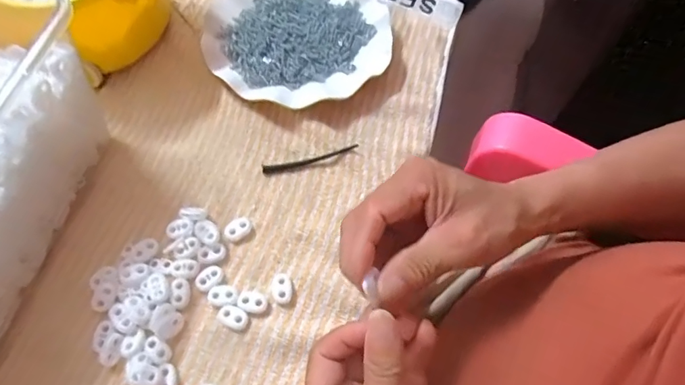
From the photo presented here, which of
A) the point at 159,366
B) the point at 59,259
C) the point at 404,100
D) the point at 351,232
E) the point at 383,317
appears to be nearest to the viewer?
the point at 383,317

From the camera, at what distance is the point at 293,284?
35.0 cm

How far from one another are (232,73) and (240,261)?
0.182 m

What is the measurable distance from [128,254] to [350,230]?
0.190m

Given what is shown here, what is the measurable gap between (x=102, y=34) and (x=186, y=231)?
0.631 ft

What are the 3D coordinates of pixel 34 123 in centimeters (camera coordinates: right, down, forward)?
(-20.5, -4.6, 29.0)

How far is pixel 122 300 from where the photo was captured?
32.8 cm

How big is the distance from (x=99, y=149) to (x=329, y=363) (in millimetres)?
270

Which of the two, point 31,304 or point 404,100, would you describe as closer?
point 31,304

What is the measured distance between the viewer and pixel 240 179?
395mm

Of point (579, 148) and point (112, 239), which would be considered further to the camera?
point (579, 148)

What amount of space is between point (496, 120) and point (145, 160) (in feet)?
1.085

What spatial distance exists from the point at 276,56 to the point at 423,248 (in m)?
0.259

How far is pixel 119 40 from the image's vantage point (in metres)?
0.400

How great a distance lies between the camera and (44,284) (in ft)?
1.104

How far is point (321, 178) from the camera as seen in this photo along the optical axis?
39.9cm

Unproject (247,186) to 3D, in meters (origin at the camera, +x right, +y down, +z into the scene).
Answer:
(-0.083, -0.005, 0.392)

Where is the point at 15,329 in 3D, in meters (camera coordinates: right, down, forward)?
(-0.236, 0.099, 0.315)

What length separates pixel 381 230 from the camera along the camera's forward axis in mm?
270

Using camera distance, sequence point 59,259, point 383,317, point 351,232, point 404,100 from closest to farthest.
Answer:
1. point 383,317
2. point 351,232
3. point 59,259
4. point 404,100

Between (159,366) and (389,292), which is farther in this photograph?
(159,366)

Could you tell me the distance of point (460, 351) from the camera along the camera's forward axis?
327 mm

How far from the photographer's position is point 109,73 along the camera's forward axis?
434 mm
